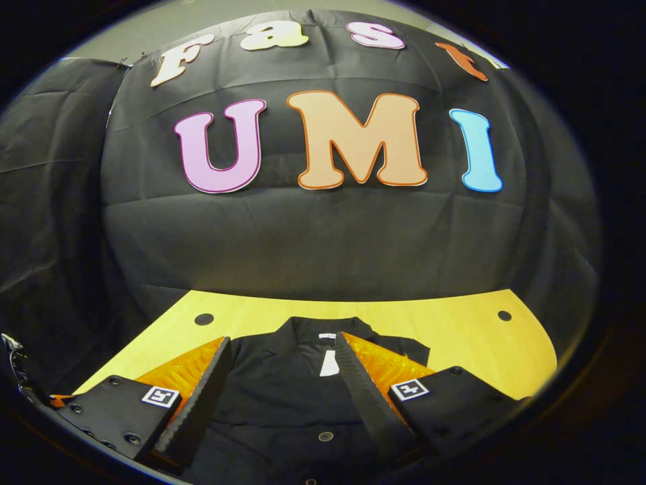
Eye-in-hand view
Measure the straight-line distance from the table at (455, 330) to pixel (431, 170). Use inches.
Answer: Approx. 18.2 inches
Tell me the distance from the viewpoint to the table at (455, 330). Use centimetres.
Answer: Approx. 44.0 centimetres
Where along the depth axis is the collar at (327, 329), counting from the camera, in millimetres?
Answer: Approx. 481 millimetres
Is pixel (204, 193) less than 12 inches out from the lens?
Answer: No
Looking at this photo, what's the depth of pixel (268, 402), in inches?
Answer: Approx. 10.6 inches
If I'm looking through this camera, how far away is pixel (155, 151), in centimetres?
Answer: Approx. 52.6 centimetres
